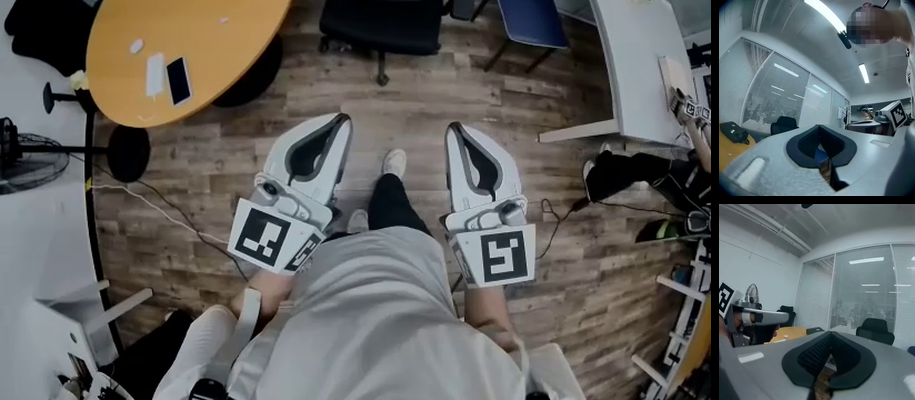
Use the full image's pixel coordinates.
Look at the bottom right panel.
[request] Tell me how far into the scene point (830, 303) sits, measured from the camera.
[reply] Approximately 144.9 cm.
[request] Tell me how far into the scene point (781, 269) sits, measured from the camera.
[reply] Approximately 205.3 cm.
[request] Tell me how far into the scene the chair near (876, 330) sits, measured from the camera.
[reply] Approximately 80.1 cm.
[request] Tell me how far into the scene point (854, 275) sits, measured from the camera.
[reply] Approximately 119.2 cm.
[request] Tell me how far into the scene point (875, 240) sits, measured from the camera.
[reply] Approximately 90.9 cm.
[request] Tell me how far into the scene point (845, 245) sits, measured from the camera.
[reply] Approximately 132.3 cm.
